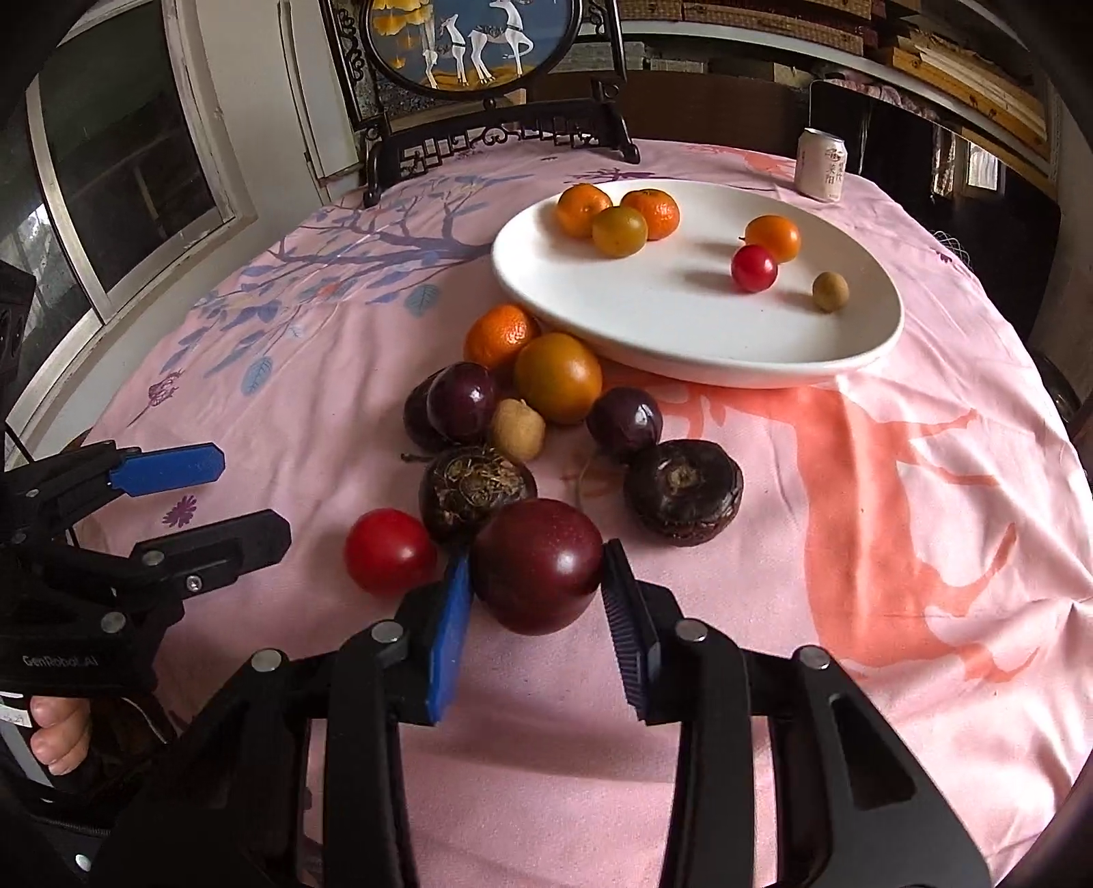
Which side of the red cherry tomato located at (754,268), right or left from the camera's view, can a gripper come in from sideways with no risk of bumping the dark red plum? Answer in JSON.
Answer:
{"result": "right"}
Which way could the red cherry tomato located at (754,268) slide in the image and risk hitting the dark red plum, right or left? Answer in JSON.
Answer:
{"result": "left"}
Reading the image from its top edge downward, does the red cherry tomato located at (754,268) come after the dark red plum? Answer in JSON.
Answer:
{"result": "no"}
